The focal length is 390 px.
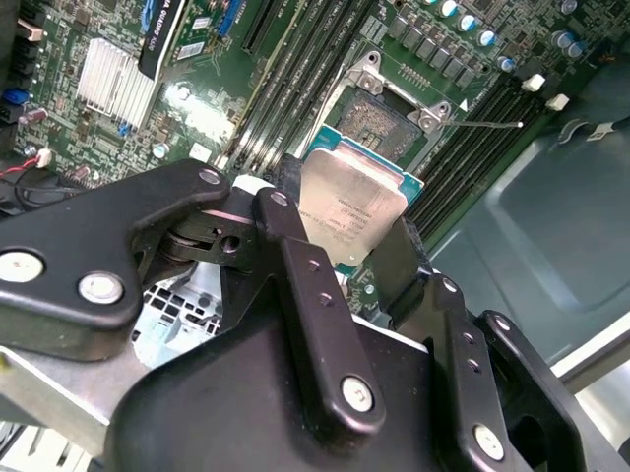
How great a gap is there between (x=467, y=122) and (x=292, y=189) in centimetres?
15.6

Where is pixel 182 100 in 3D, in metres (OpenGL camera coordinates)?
(-0.087, 0.089, -0.259)

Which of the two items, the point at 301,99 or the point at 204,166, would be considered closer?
the point at 204,166

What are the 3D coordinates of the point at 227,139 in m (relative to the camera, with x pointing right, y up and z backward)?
(-0.059, 0.066, -0.270)

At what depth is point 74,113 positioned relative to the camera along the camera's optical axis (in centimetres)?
26.7

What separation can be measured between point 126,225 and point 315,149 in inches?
3.04

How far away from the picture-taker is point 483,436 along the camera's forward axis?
0.067 metres

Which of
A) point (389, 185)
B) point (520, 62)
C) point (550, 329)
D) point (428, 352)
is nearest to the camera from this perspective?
point (428, 352)

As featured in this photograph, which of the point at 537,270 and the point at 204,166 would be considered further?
the point at 537,270

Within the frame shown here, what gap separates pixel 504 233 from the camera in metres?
0.242

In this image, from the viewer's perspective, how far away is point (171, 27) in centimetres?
17.5

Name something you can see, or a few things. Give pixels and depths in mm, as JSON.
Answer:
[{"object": "socket", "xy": [379, 112], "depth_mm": 253}, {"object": "cpu", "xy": [349, 202], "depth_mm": 146}]

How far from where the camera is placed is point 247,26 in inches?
9.22

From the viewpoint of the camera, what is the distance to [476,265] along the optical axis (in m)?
0.249

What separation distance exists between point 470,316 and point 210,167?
8.7cm

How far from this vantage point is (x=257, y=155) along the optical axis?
27.1 centimetres

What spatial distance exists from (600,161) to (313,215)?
165 millimetres

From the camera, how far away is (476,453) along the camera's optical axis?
6.2cm
